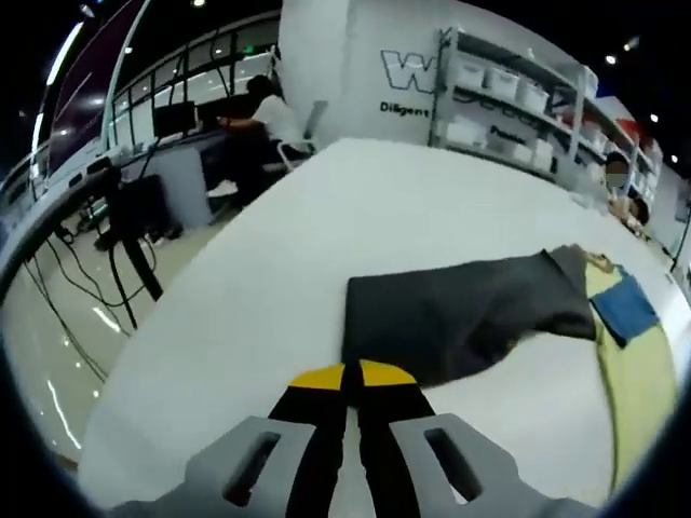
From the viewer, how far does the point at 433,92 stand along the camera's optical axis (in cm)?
184.1

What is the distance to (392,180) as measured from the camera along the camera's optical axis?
0.40 meters

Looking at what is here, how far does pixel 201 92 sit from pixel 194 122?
4.142ft

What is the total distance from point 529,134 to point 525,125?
0.410 ft

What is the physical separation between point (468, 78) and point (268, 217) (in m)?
2.10

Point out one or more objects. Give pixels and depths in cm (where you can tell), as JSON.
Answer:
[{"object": "person", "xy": [265, 108], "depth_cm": 142.2}, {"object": "tripod", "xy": [135, 227]}, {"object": "dark grey sleeve", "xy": [464, 313], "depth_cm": 15.1}]

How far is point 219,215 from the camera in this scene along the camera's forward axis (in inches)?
70.03

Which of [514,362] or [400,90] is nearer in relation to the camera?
[514,362]

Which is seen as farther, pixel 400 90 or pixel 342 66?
pixel 400 90

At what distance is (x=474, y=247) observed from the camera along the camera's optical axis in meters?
0.24

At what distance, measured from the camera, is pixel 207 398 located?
99 millimetres

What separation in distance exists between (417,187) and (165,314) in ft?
1.33

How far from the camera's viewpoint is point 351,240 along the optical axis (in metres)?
0.24

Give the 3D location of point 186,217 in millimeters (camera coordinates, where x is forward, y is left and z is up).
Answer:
(1573, 1400, 350)

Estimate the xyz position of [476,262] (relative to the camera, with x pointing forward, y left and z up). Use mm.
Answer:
(208, -129, -4)

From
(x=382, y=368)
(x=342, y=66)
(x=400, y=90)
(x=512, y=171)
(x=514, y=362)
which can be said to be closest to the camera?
(x=382, y=368)

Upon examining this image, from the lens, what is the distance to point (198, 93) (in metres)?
2.23

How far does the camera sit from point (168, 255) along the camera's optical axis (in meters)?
1.40
